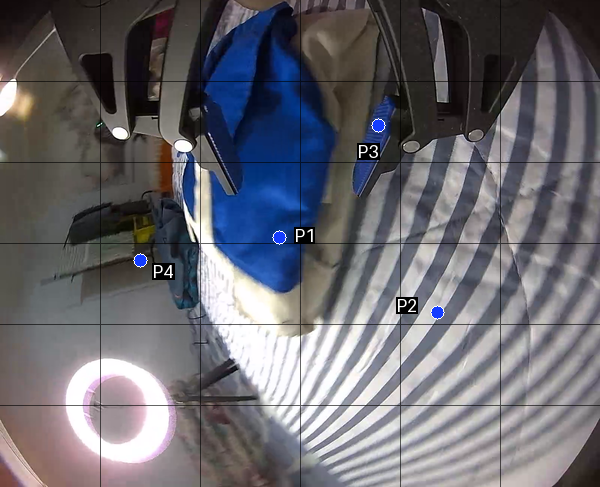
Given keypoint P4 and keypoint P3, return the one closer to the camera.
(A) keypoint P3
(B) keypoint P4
A

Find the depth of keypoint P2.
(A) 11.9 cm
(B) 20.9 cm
A

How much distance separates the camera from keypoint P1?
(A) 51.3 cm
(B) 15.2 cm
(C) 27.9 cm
B

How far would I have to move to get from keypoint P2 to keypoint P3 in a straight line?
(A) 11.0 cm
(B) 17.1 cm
A

